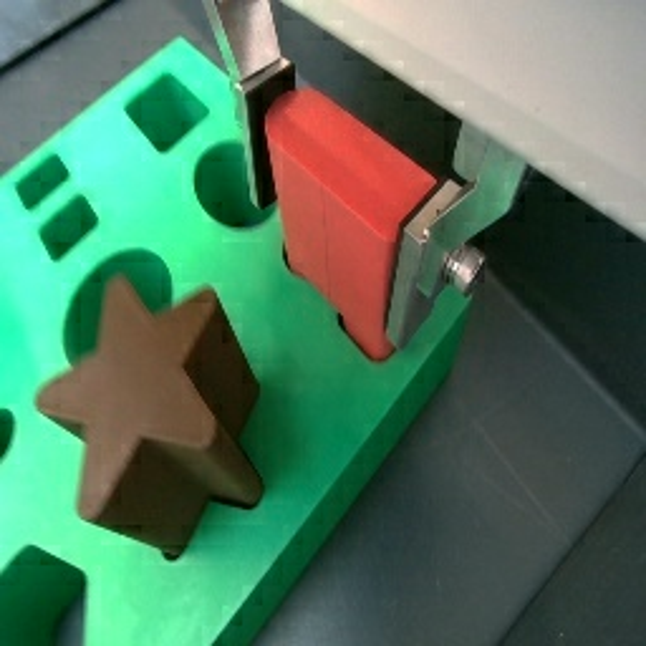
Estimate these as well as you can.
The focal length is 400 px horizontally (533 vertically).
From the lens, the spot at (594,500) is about 6.6 inches away.
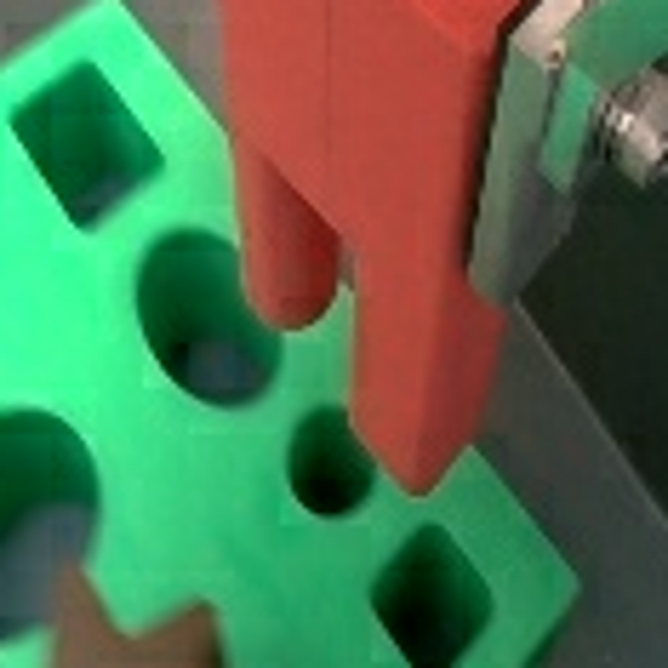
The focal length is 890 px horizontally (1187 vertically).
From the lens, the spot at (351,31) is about 5.0 inches away.
